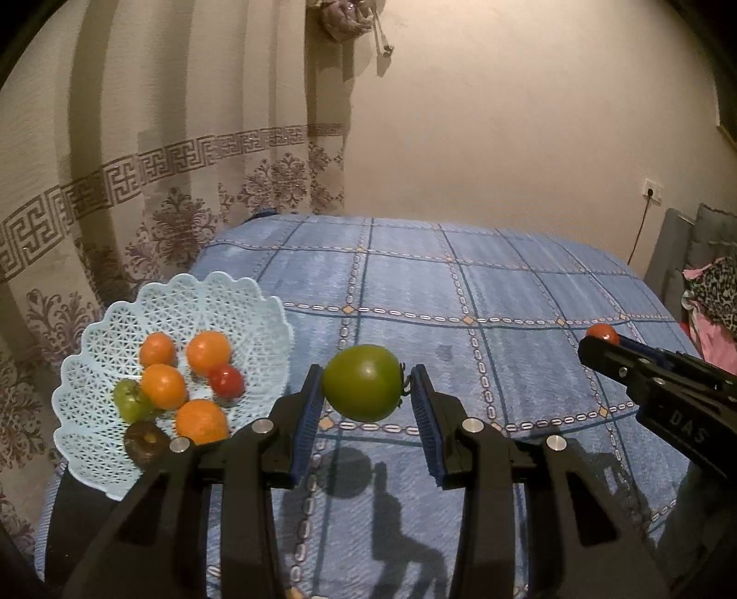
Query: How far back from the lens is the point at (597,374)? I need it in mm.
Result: It's 221mm away.
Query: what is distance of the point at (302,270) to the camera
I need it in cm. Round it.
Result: Looks like 34cm.
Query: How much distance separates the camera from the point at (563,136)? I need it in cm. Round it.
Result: The depth is 80cm.
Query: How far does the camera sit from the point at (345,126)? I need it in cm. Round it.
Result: Maybe 94cm.
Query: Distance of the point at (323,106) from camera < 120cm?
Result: Yep.
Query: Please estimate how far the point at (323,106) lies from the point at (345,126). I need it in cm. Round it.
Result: Looks like 12cm.
